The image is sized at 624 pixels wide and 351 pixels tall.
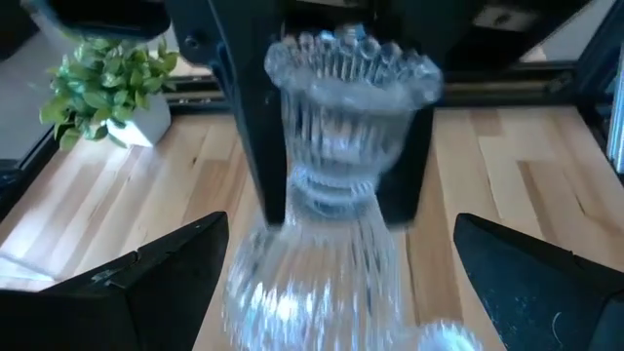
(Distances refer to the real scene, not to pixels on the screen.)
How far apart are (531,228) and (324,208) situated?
324 mm

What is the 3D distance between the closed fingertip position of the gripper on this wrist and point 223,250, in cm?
4.1

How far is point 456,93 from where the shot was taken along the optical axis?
0.427 meters

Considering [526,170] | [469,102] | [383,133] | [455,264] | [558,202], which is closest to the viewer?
[383,133]

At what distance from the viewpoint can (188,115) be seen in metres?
0.487

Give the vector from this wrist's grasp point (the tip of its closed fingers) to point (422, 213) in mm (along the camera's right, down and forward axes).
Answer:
(107, 19, 232)

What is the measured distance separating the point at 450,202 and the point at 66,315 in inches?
13.90

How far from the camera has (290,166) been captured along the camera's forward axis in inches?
3.09

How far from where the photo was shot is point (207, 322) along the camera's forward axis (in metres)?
0.297

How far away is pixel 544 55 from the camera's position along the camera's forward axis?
0.461 meters

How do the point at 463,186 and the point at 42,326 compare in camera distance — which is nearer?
the point at 42,326

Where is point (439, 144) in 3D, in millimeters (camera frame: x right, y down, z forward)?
(158, -42, 396)

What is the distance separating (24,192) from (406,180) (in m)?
0.542

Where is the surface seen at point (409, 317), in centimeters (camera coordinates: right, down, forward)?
(8.5, 12.5, 28.1)

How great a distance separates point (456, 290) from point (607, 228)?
0.167 m

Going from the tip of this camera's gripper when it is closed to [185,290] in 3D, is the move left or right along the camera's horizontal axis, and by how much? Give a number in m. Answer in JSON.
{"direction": "left", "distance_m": 0.042}

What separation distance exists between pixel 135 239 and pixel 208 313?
0.442ft

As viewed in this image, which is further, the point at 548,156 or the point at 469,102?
the point at 469,102

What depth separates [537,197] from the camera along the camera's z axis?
337mm

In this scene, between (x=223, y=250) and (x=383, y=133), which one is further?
(x=223, y=250)

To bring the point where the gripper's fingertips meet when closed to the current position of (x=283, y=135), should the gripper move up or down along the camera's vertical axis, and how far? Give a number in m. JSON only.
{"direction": "up", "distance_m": 0.030}

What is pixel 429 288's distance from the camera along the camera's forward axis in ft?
0.964

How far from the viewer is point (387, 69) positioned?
6.8 centimetres

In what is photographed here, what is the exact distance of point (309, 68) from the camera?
6.7 cm

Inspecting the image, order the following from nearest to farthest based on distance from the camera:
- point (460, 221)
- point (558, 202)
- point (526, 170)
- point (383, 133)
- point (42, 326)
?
1. point (42, 326)
2. point (383, 133)
3. point (460, 221)
4. point (558, 202)
5. point (526, 170)

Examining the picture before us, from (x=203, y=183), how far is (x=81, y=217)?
15.6 centimetres

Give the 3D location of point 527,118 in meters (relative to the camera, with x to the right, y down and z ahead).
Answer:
(0.277, -0.077, 0.405)
